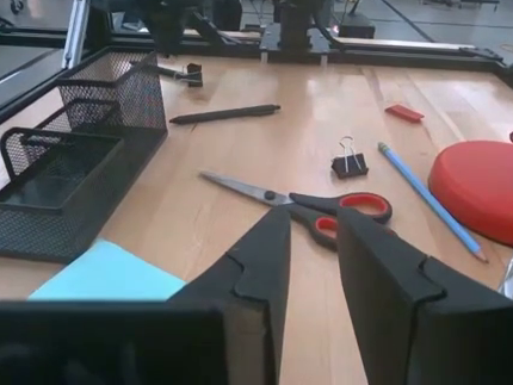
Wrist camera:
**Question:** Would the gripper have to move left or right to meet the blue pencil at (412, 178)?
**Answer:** Right

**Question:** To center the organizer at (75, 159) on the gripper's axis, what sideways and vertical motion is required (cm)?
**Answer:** 19.3 centimetres to the left; 5.7 centimetres down

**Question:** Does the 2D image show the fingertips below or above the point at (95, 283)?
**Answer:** Above

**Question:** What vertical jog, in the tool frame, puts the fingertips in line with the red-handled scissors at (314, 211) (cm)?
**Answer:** 9.3 centimetres down

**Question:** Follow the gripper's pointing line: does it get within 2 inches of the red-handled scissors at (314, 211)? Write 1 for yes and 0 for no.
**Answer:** 0

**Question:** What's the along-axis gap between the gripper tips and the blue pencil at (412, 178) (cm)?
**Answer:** 25.6 centimetres

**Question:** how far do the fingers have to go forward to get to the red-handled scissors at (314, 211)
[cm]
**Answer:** 19.6 centimetres

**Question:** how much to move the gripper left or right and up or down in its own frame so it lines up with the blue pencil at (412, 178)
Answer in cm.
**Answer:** 12.2 centimetres to the right; 8.7 centimetres down

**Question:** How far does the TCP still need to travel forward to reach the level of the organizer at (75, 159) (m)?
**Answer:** 0.228 metres

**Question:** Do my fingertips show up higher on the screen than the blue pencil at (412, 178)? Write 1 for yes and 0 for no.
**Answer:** 0

